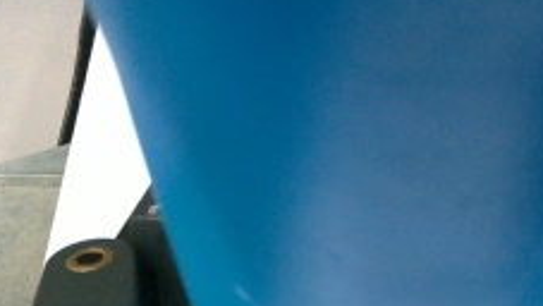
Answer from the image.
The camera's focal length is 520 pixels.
Is the point at column 22, row 20 nearer than 300 centimeters to the camera or not? Yes
Need depth of the blue wall seen at column 417, row 92 from the camera. Use cm. A rough figure will do. 4 centimeters
Estimate depth: the point at column 51, row 92. Use cm. A rough figure will do. 114 centimeters
